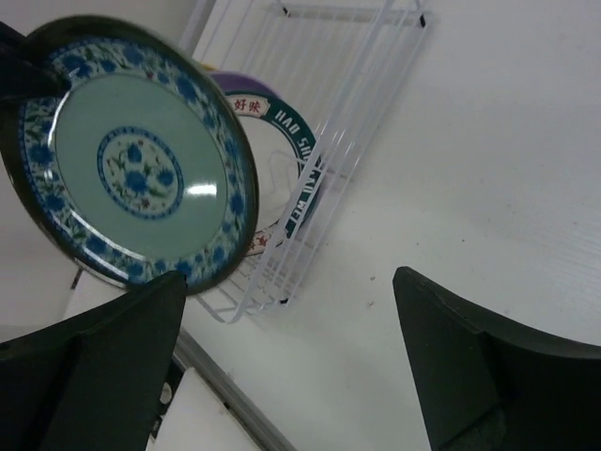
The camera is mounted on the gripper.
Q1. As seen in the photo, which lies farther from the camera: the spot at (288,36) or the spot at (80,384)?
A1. spot at (288,36)

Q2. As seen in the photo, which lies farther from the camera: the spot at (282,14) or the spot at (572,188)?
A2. spot at (282,14)

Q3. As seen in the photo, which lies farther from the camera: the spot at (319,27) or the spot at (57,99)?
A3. spot at (319,27)

